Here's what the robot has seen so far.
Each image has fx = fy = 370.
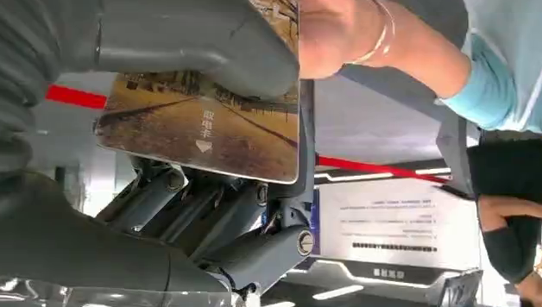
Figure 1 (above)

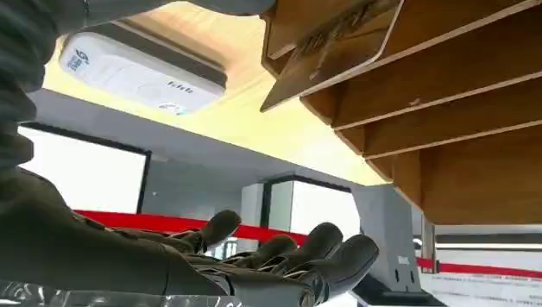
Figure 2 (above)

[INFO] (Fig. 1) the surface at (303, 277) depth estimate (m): 7.62
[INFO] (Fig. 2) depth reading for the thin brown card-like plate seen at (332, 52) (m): 0.13
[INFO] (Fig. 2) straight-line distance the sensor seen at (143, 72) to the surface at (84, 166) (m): 3.11
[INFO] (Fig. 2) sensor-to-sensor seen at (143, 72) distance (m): 0.31
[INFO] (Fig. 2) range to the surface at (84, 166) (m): 3.08
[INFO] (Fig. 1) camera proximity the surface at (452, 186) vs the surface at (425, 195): surface at (452, 186)
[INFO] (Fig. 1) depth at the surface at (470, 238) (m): 5.74
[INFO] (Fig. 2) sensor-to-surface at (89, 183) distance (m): 3.08
